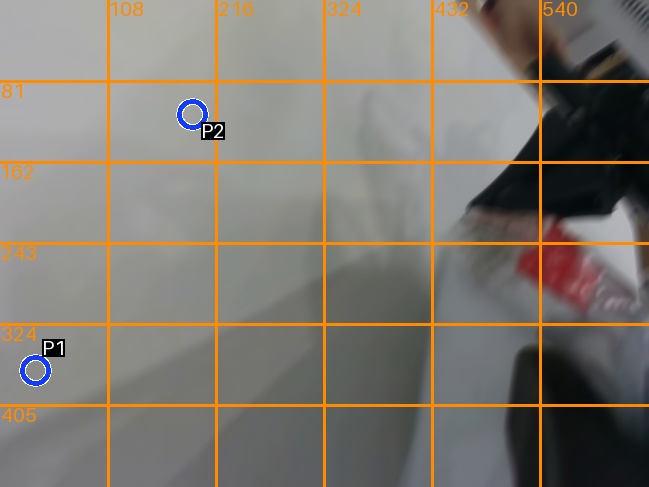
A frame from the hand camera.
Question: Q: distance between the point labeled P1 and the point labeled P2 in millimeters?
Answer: 133 millimetres

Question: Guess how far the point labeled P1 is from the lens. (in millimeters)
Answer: 191 millimetres

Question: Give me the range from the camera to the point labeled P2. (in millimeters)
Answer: 278 millimetres

